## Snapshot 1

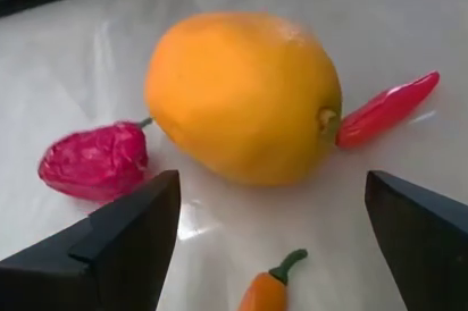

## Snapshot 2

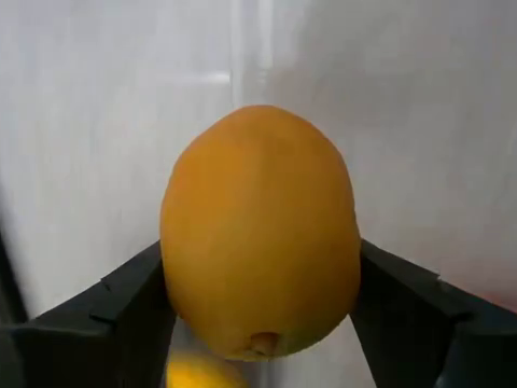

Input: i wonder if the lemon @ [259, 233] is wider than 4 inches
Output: Nope.
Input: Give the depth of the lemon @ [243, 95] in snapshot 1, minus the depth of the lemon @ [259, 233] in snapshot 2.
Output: 1.1 inches.
